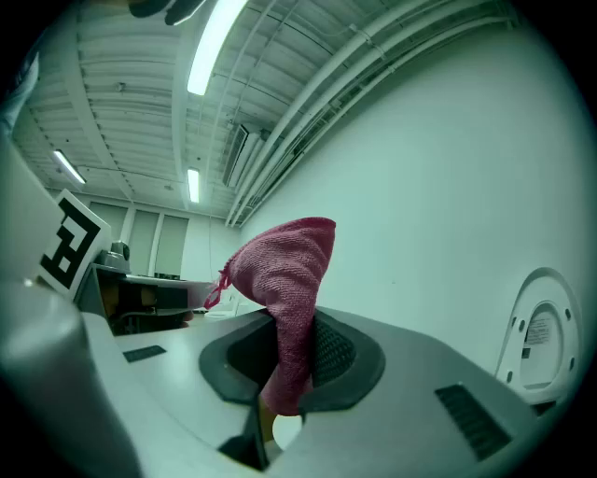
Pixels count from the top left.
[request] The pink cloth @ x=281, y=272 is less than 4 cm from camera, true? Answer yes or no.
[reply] No.
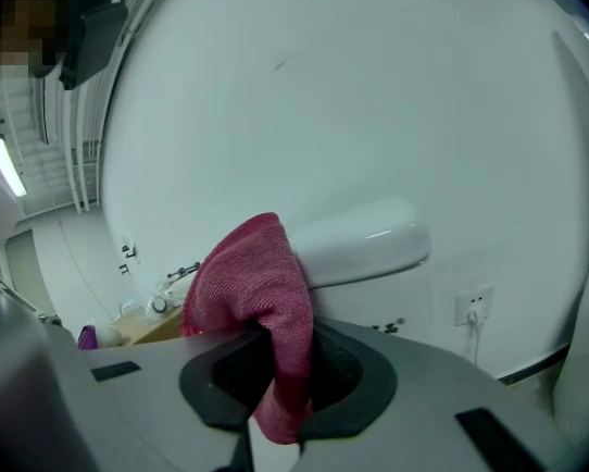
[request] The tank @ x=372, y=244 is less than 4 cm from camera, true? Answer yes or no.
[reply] No.
